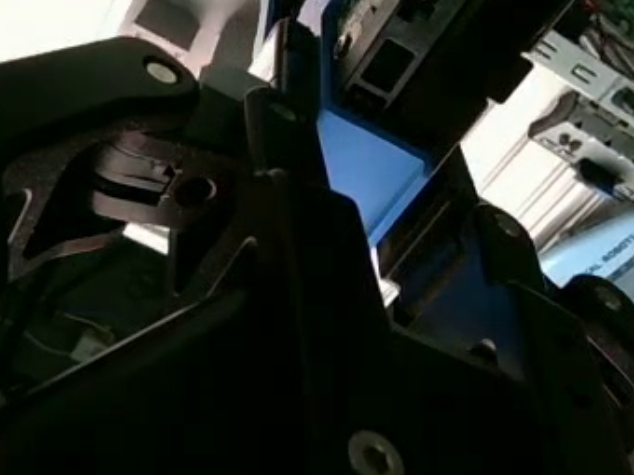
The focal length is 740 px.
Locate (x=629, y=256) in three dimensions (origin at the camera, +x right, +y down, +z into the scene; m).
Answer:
(0.232, 0.013, 0.556)

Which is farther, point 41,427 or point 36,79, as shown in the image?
point 36,79

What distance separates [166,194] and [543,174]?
0.48 m

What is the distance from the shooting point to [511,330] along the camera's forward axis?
0.10m

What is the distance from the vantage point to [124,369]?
0.07 metres

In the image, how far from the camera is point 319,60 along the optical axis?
0.455 ft

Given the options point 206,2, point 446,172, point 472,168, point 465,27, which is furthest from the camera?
point 472,168

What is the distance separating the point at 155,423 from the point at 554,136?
350 mm

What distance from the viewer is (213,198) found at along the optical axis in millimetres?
113

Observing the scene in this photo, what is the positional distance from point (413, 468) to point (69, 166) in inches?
2.40

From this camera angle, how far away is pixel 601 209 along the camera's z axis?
570mm

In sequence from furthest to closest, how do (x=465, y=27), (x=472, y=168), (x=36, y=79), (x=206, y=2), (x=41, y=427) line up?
(x=472, y=168) → (x=206, y=2) → (x=465, y=27) → (x=36, y=79) → (x=41, y=427)

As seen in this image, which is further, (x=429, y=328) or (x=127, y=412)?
(x=429, y=328)

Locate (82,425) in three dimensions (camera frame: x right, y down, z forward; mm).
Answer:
(-21, 16, 66)

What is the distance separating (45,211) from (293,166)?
1.36 inches

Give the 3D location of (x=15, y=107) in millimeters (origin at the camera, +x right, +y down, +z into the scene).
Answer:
(-36, -16, 87)

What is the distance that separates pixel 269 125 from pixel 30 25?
44.1cm

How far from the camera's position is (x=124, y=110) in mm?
96

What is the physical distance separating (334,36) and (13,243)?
8.1cm

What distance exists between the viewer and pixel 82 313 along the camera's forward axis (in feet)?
6.00

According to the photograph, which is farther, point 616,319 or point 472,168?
point 472,168

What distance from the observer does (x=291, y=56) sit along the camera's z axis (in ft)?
0.45

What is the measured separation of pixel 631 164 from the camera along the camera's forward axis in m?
0.39
